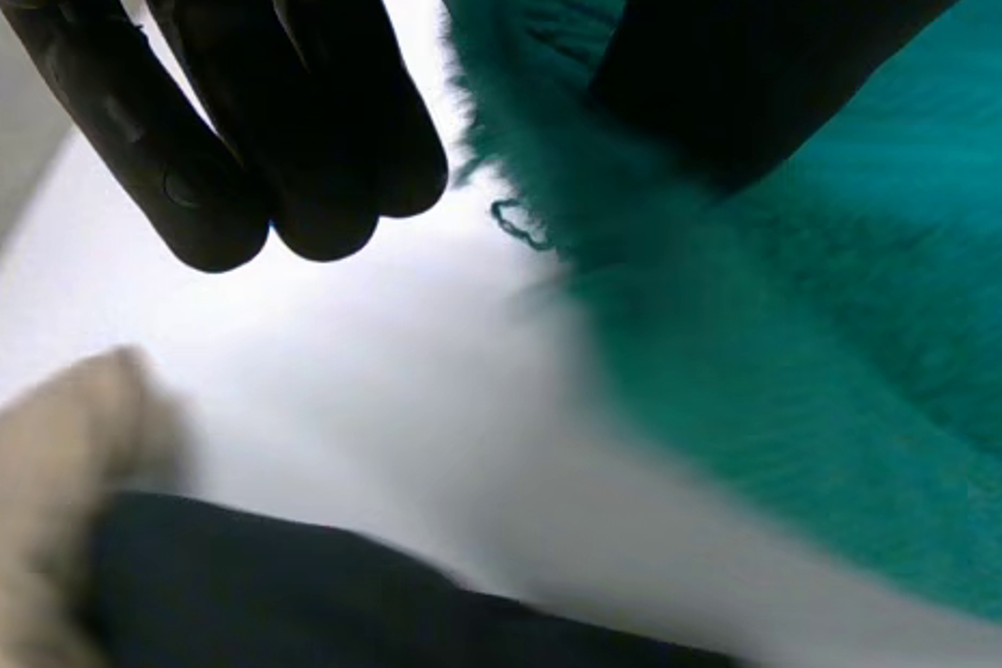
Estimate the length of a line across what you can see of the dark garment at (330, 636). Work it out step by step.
True span ≈ 14.1 cm
Edge pixels: (98, 636), (632, 636)
Span in pixels = 632 - 98 = 534 px
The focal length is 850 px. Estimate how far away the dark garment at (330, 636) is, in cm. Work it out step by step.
Distance from the camera = focal length * true span / span in pixels = 850 * 14.1 / 534 = 22.4 cm
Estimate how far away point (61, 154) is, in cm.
61.6
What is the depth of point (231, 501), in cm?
33.3
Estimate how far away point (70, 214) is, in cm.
56.2
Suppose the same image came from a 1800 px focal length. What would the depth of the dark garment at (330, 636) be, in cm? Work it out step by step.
Distance from the camera = focal length * true span / span in pixels = 1800 * 14.1 / 534 = 47.5 cm
